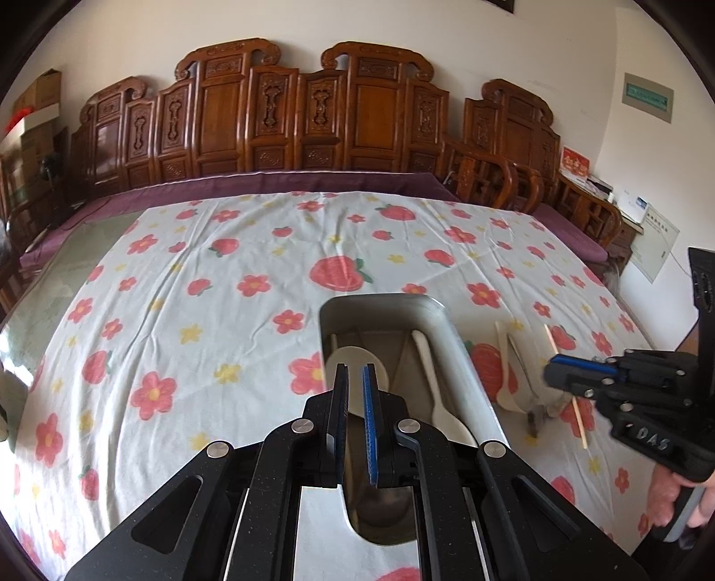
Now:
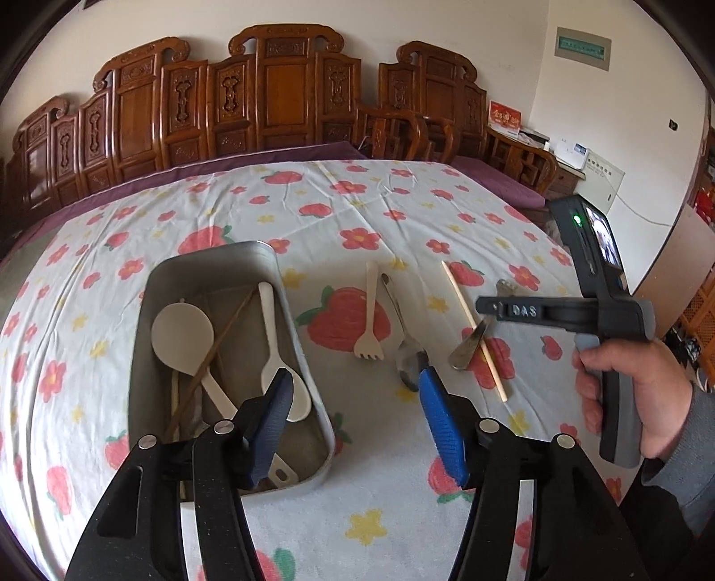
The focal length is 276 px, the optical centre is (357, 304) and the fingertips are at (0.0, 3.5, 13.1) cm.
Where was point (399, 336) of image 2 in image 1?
[527, 393]
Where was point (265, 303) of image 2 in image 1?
[423, 352]
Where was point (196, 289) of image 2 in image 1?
[350, 327]
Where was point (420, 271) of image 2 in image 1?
[533, 333]
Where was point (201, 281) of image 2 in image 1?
[358, 321]
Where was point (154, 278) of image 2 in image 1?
[322, 314]
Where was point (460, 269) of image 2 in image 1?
[559, 333]
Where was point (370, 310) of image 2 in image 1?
[505, 368]
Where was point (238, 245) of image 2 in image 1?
[406, 296]
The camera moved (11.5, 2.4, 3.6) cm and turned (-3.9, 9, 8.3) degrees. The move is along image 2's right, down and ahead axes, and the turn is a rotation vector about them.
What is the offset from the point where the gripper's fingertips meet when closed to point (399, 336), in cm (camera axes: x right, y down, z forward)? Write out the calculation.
In image 1: (527, 393)
Lens distortion: too large to triangulate
Depth by eye ≈ 24.9 cm
Right of the camera = (x − centre x) × depth ÷ focal length = (399 − 357) × 24.9 ÷ 276 = 3.8 cm
Down from the camera = (y − centre y) × depth ÷ focal length = (336 − 304) × 24.9 ÷ 276 = 2.9 cm
From the fingertips = (right, down, depth) − fingertips = (3.8, 2.9, 24.9) − (0.0, 3.5, 13.1) = (3.8, -0.6, 11.8) cm
Between the fingers? no
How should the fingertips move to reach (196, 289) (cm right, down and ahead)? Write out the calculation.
In image 1: (350, 327)
Lens distortion: too large to triangulate
Depth by eye ≈ 24.6 cm
Right of the camera ≈ -16.4 cm
Down from the camera ≈ -1.5 cm
From the fingertips = (right, down, depth) − fingertips = (-16.4, -1.5, 24.6) − (0.0, 3.5, 13.1) = (-16.4, -5.0, 11.5) cm
Between the fingers? no
